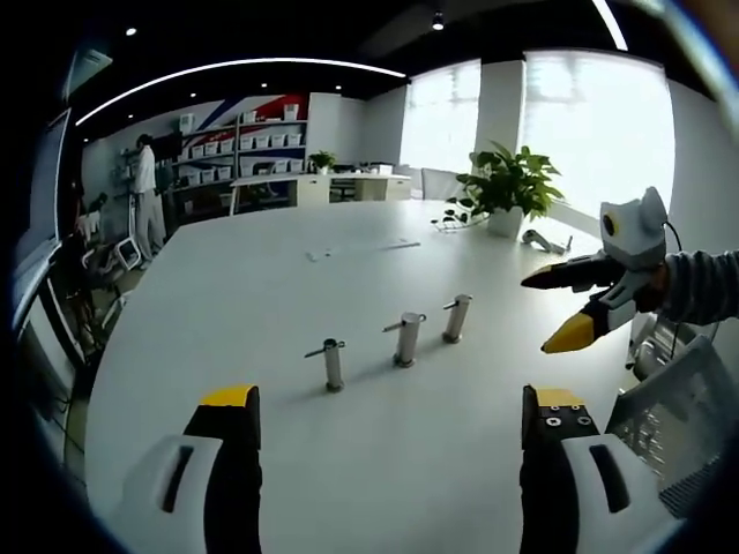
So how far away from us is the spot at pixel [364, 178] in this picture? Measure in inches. Roughly 139.2in from the viewpoint.
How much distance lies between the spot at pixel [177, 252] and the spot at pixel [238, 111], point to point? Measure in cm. About 541.3cm apart.
